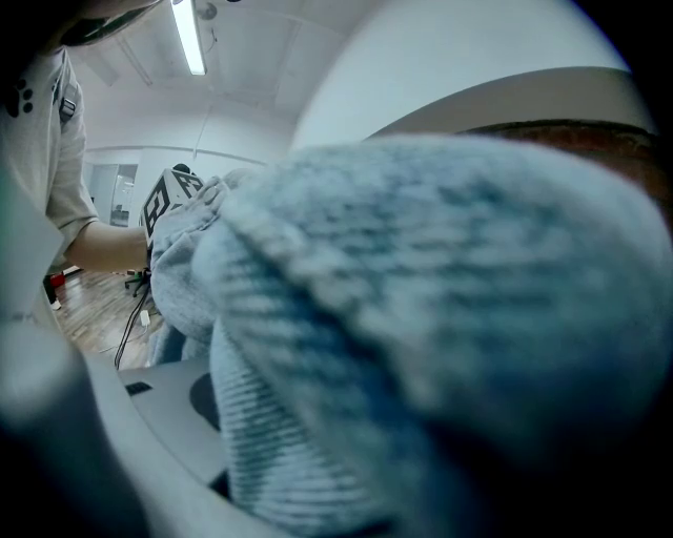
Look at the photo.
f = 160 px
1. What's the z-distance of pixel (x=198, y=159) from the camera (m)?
1.61 meters
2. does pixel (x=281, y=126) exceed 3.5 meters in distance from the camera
No
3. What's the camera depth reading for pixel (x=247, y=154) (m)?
1.91 meters
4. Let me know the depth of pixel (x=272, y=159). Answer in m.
2.08 meters
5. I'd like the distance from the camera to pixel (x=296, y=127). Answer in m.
2.01 meters
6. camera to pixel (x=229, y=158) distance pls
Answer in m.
1.81 meters
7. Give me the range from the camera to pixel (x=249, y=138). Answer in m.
1.83 meters
